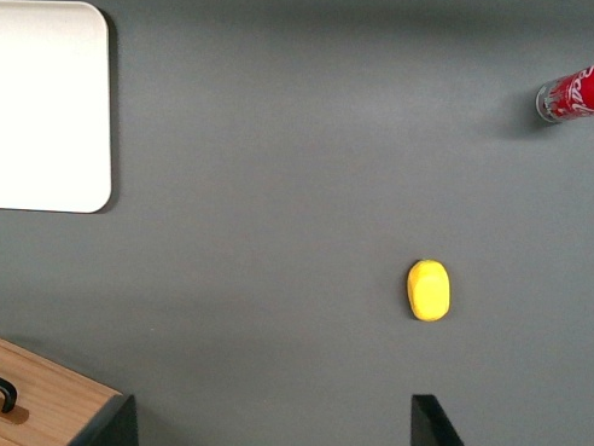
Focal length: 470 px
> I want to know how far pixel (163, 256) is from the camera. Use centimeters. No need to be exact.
63
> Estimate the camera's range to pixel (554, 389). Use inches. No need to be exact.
25
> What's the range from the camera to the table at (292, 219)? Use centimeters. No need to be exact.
62
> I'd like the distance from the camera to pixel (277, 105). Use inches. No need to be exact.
24
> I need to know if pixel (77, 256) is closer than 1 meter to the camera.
Yep.
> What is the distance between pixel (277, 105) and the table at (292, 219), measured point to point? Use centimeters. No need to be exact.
15
